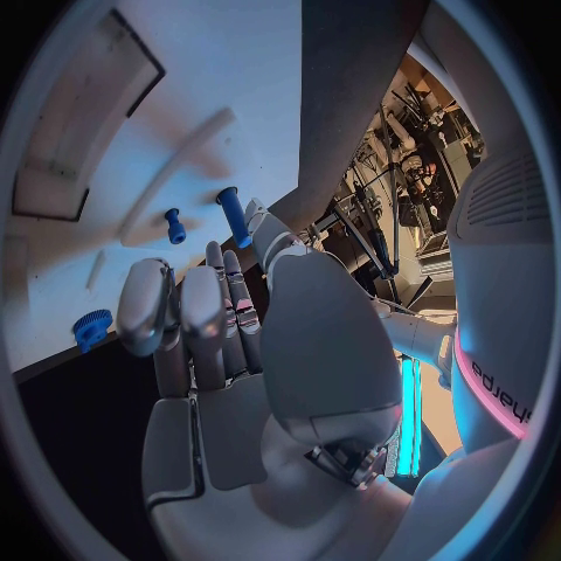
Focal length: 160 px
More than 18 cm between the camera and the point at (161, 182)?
no
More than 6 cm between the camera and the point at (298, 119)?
yes
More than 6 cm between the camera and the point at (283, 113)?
yes
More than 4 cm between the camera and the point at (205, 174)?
yes
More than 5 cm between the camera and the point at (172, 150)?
yes
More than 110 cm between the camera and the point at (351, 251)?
yes
